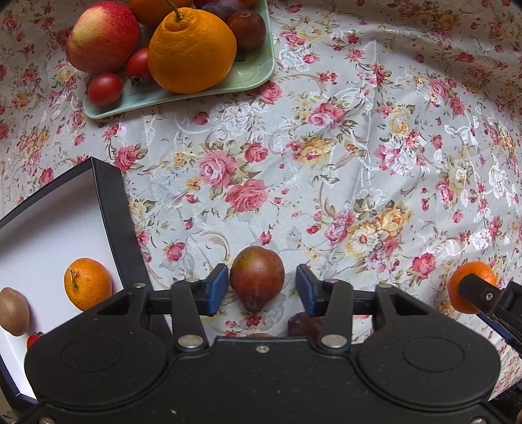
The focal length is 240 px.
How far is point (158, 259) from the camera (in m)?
0.170
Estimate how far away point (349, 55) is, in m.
0.183
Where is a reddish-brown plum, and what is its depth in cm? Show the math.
Position in the image: (257, 277)
Edge pixels: (235, 295), (278, 255)
Size in the image = √((278 − 235)² + (295 − 255)²) = 59 px
Physical size ≈ 3.7 cm
Depth = focal length × physical size / size in the image = 240 × 3.7 / 59 = 15.1 cm
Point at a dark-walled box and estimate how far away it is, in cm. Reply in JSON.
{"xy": [113, 209], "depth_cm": 14.2}
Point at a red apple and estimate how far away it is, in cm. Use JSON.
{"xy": [103, 36], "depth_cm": 12.6}
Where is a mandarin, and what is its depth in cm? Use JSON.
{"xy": [87, 284], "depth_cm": 13.6}
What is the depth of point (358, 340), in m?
0.164
